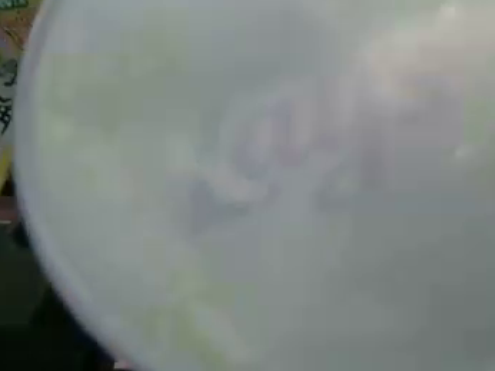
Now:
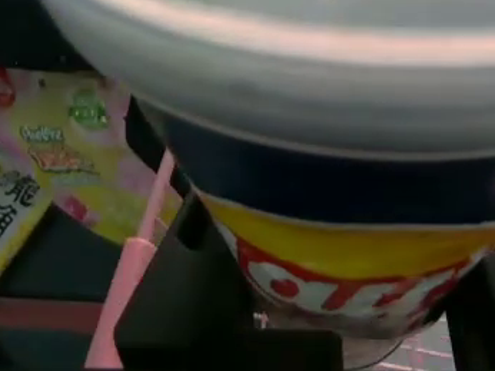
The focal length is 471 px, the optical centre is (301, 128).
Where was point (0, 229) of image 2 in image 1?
[4, 124]
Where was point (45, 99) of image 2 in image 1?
out of view
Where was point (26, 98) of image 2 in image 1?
out of view
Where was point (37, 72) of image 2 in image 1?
out of view
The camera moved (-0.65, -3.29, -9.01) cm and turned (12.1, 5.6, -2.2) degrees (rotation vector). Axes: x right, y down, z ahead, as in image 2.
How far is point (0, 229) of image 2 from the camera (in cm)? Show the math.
In image 1: (4, 124)
Lens distortion: small
Without the rotation = (4, 124) rotated by (-12.1, -5.6, 2.2) degrees = (-73, 215)
Parallax in x = -73 − 0 = -73 px
Pixels from centre = -73 − 301 = -374 px
Depth = (focal length × move right − pixels from centre × move ahead) ÷ parallax = (471 × (-0.65) − (-374) × (-9.01)) ÷ (-73) = (-306.15 − 3369.74) ÷ (-73) = -3675.89 ÷ (-73) = 50.4 cm
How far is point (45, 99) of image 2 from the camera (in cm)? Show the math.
In image 1: out of view, so can't triangulate
Estimated depth ≈ 36.9 cm
